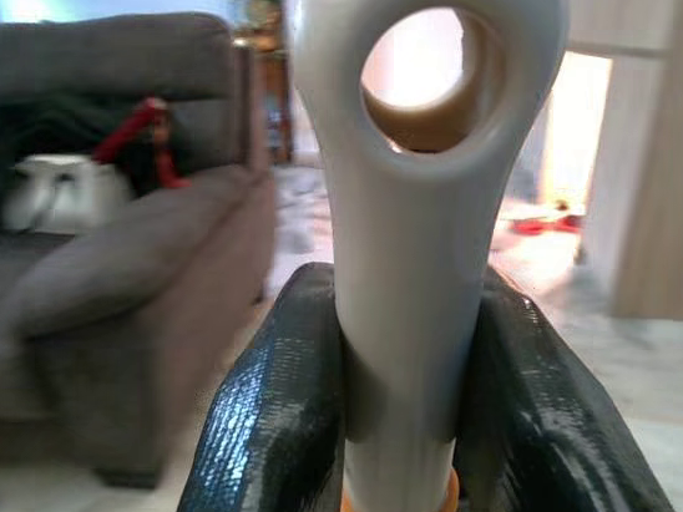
[INFO] the surface at (x=161, y=385) range from camera: 96.8 centimetres
[INFO] depth at the surface at (x=370, y=465): 8.2 centimetres
[INFO] the surface at (x=410, y=492) range from camera: 8.9 centimetres
[INFO] the surface at (x=419, y=396) z distance from camera: 7.4 centimetres
[INFO] the surface at (x=52, y=369) z distance from camera: 94.8 centimetres
